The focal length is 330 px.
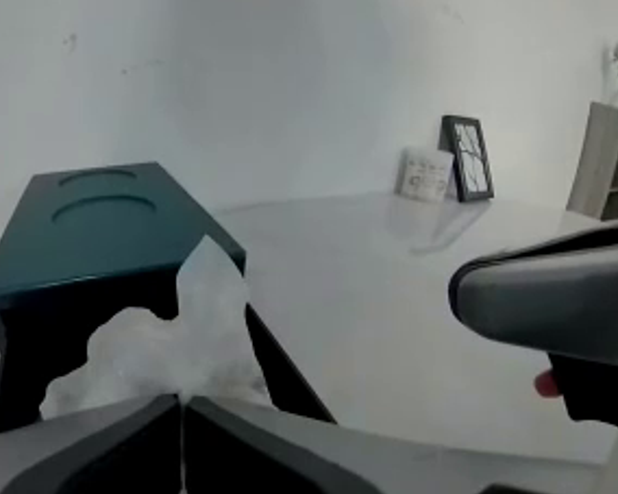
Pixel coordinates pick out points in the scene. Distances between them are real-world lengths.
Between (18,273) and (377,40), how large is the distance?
51.3 cm

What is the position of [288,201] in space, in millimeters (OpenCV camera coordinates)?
(-28, -65, 473)

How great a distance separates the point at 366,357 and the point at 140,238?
0.174 metres

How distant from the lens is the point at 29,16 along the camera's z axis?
0.197 m

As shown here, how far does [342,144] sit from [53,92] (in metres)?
0.385

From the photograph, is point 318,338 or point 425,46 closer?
point 318,338

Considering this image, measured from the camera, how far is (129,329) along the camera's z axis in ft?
0.341

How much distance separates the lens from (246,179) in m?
0.421

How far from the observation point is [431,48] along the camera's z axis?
0.512m

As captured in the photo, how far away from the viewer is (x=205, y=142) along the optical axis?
1.202 ft

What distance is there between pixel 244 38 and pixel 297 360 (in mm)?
343

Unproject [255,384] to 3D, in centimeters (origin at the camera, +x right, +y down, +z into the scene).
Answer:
(-1.8, 5.4, 12.4)

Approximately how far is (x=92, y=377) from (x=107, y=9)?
13.66 inches

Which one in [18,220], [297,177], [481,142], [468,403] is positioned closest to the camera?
[18,220]

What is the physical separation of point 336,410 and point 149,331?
13.1 centimetres

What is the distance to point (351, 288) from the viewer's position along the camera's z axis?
12.33 inches

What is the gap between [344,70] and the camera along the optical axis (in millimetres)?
435

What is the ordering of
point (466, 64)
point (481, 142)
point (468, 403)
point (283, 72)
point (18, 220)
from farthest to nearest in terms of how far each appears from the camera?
1. point (481, 142)
2. point (466, 64)
3. point (283, 72)
4. point (468, 403)
5. point (18, 220)

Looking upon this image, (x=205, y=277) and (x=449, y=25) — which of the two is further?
(x=449, y=25)

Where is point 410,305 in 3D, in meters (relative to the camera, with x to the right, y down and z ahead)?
(0.091, 0.051, 0.307)

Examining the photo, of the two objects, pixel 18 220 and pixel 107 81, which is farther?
pixel 107 81

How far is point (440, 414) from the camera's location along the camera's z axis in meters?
0.206

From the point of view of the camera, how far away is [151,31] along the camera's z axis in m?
0.278
